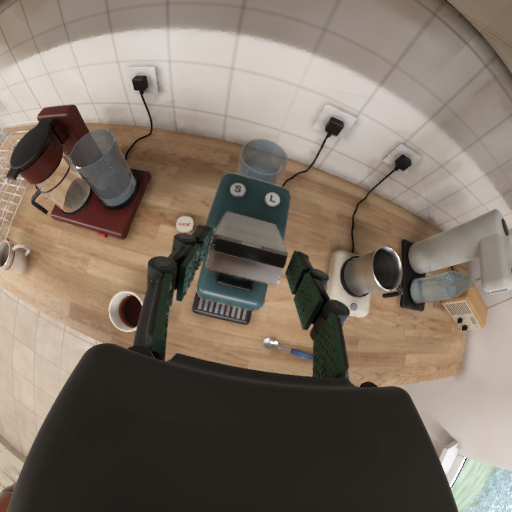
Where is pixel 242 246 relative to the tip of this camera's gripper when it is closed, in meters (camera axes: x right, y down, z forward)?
(-0.007, -0.012, 0.008)

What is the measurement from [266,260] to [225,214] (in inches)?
4.21

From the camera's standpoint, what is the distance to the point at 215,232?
0.641 ft

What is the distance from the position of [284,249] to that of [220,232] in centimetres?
6.1

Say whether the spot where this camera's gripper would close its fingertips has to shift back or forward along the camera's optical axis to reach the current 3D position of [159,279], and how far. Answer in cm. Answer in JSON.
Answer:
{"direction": "back", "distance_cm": 7.6}

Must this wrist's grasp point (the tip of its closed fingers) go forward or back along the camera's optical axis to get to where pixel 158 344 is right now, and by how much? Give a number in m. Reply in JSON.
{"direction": "back", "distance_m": 0.106}

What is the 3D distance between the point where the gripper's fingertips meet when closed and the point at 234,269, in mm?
38

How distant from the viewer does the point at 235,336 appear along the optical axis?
1.533 feet

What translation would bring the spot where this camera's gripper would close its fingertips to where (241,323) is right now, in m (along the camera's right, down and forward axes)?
(-0.027, 0.141, 0.288)

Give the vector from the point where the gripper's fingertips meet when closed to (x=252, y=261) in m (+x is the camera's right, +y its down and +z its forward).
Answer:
(0.001, 0.001, 0.030)

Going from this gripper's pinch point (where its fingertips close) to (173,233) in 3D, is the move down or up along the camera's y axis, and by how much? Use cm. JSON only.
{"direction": "up", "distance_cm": 5.8}

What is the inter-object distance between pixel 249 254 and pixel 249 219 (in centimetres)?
10.2

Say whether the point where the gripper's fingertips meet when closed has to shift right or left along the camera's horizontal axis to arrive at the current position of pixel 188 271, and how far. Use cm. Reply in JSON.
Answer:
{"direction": "left", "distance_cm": 3.3}

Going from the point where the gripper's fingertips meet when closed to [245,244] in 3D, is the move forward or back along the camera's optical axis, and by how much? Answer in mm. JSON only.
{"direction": "forward", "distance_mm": 20}

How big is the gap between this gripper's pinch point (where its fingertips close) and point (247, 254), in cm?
1.0

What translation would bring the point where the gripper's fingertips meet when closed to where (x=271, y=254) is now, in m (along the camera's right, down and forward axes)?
(0.017, -0.005, 0.011)

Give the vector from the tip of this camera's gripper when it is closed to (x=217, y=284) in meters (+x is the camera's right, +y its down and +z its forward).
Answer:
(-0.047, 0.034, 0.121)

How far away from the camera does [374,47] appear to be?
229 millimetres

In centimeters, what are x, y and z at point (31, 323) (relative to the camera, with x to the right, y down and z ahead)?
(-173.2, 52.1, 100.1)

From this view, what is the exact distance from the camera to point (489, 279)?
0.953 ft
